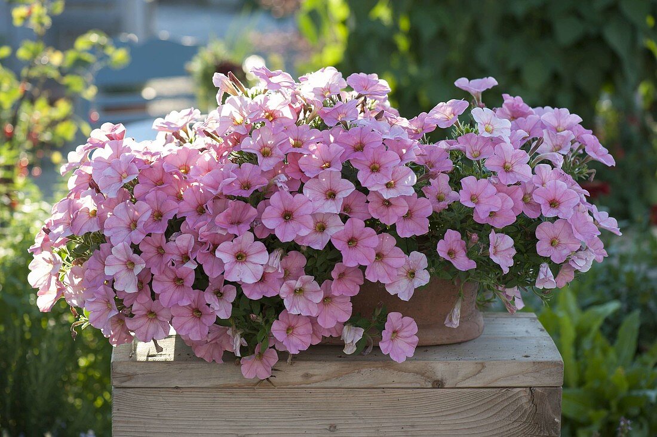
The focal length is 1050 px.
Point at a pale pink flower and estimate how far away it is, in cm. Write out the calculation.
Pixel: (243, 258)
Endpoints: (229, 241), (258, 279)
Span in pixels = √((258 - 229)² + (279 - 241)²) = 48 px
Physical span ≈ 5.3 cm
Distance = focal length × physical span / span in pixels = 1050 × 5.3 / 48 = 115.9 cm
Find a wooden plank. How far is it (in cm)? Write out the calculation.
Pixel: (374, 370)
Endpoints: (111, 373), (558, 357)
Span in pixels = √((558 - 111)² + (373 - 357)²) = 447 px
Physical span ≈ 53.9 cm
Distance = focal length × physical span / span in pixels = 1050 × 53.9 / 447 = 126.6 cm
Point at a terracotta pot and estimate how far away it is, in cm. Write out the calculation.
Pixel: (427, 310)
Endpoints: (352, 298), (483, 320)
Span in pixels = √((483 - 352)² + (320 - 298)²) = 133 px
Physical span ≈ 16.5 cm
Distance = focal length × physical span / span in pixels = 1050 × 16.5 / 133 = 130.3 cm
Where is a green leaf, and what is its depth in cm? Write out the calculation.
Pixel: (628, 338)
Endpoints: (622, 365), (635, 310)
Span in pixels = √((635 - 622)² + (365 - 310)²) = 57 px
Physical span ≈ 10.2 cm
Distance = focal length × physical span / span in pixels = 1050 × 10.2 / 57 = 187.9 cm
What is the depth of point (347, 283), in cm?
119.5
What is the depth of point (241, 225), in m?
1.16
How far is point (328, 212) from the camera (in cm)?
115.5
